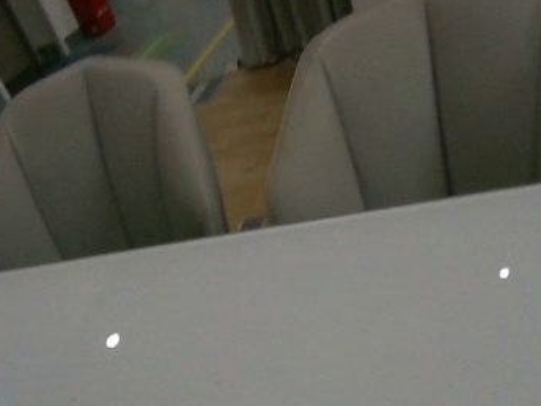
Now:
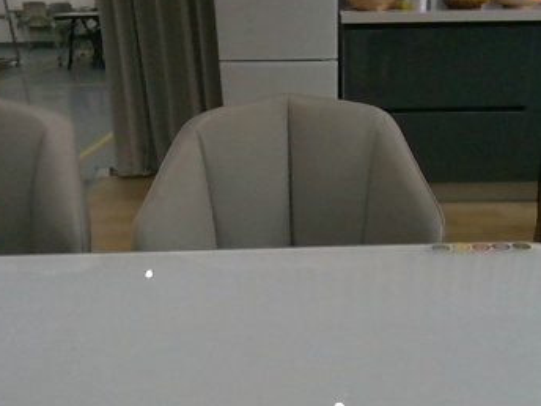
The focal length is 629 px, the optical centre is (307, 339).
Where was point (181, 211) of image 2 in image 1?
[315, 162]
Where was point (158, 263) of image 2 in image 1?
[296, 242]
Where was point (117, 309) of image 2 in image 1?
[260, 314]
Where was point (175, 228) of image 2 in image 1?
[311, 185]
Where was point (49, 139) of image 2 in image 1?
[162, 98]
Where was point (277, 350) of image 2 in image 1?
[448, 367]
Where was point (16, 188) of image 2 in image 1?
[140, 157]
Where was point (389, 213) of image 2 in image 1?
out of view
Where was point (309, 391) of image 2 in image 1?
out of view
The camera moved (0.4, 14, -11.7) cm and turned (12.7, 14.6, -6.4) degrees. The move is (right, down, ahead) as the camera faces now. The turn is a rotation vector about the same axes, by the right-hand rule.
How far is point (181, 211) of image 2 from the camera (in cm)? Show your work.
Same point in image 1: (315, 162)
Lens distortion: small
Without the rotation = (315, 162) rotated by (-12.7, -14.6, 6.4) degrees = (166, 297)
Shift in y = 297 − 211 = 86 px
Pixels from centre = 297 − 339 = -42 px
Depth = (focal length × move down − pixels from centre × move ahead) / shift = (629 × 14 − (-42) × (-11.7)) / 86 = (8806 − 491.4) / 86 = 8314.6 / 86 = 96.7 cm
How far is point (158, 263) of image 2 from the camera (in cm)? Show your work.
Same point in image 1: (296, 242)
Lens distortion: small
Without the rotation = (296, 242) rotated by (-12.7, -14.6, 6.4) degrees = (135, 372)
Shift in y = 372 − 263 = 109 px
Pixels from centre = 372 − 339 = 33 px
Depth = (focal length × move down − pixels from centre × move ahead) / shift = (629 × 14 − 33 × (-11.7)) / 109 = (8806 − (-386.1)) / 109 = 9192.1 / 109 = 84.3 cm
